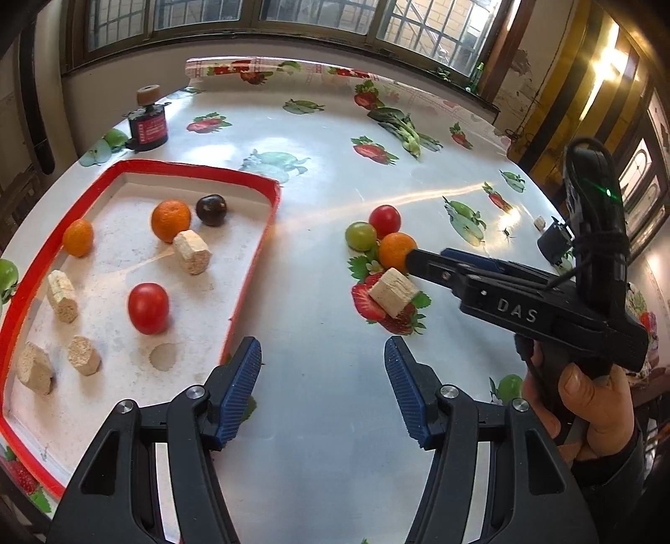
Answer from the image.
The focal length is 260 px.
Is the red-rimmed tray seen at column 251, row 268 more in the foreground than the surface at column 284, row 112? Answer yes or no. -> Yes.
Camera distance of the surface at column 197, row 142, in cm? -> 29.8cm.
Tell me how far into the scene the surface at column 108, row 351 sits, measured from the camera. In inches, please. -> 5.1in.
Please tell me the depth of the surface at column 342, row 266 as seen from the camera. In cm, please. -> 22.0cm.
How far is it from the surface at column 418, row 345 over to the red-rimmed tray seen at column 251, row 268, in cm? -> 14.1cm.
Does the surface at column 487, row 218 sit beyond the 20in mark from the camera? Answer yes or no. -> No.
